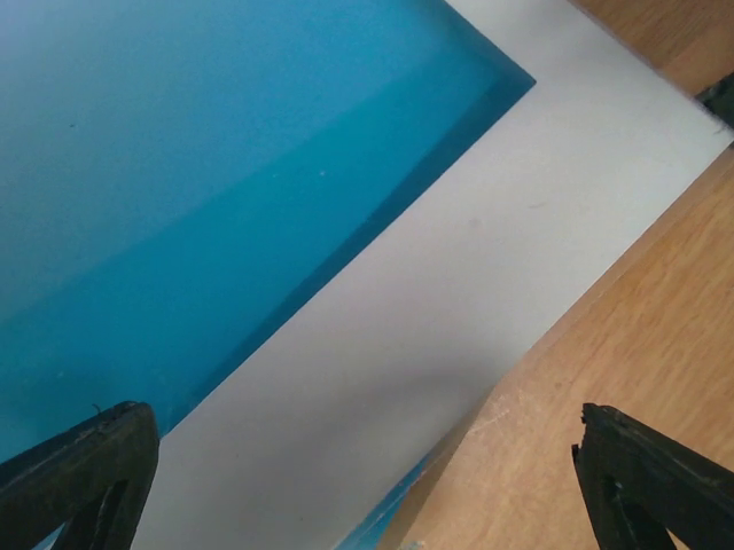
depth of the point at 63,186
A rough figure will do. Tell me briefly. Looks like 5 inches.
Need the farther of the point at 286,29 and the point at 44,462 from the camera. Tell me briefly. The point at 286,29.
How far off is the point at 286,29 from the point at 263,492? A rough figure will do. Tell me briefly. Roughly 5 inches in a straight line.
